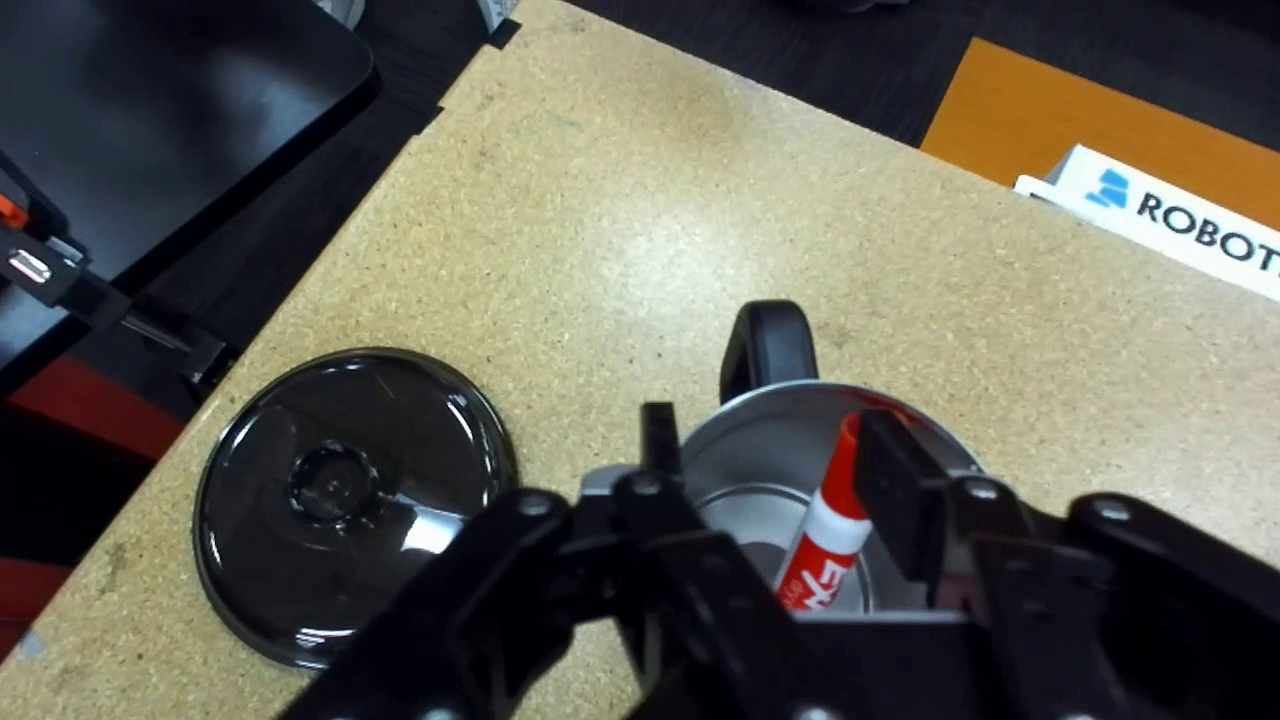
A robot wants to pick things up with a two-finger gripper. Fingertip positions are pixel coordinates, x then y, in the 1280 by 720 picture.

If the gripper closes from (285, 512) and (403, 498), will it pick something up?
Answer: Yes

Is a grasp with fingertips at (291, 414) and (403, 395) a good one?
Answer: No

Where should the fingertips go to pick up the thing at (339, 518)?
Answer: [[301, 556], [387, 425]]

